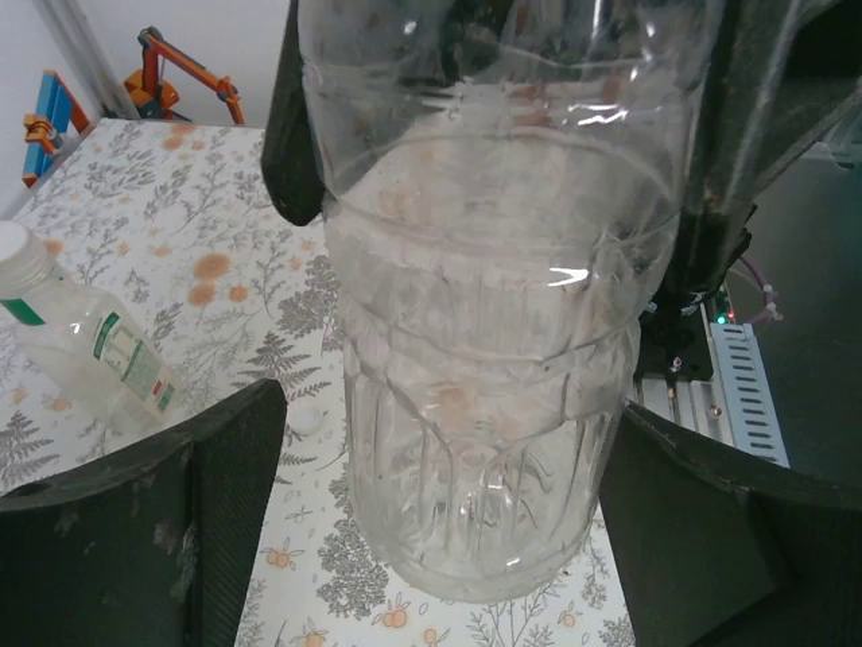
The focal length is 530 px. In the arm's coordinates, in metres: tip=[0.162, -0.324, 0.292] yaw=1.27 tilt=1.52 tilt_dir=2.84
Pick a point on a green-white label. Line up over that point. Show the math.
Green-white label: pixel (100, 344)
Going straight down, the gripper lands at: (430, 391)
Offset right in the picture ≈ -0.246 m
Offset up in the picture ≈ 0.137 m
Picture right, in the arm's axes = (cos(yaw), sin(yaw)) = (cos(1.27), sin(1.27)) = (0.296, 0.955)
Picture up, in the arm's axes = (-sin(yaw), cos(yaw)) = (-0.955, 0.296)
Move = offset right · picture right + offset up · picture up = -0.246 · (0.296, 0.955) + 0.137 · (-0.955, 0.296) = (-0.204, -0.194) m
Target = tip + move = (0.162, -0.324) + (-0.204, -0.194) = (-0.042, -0.518) m
Length of the move = √((-0.204)² + (-0.194)²) = 0.282 m
Lined up before the move (within 0.02 m)? 0.282 ≥ 0.02, so no
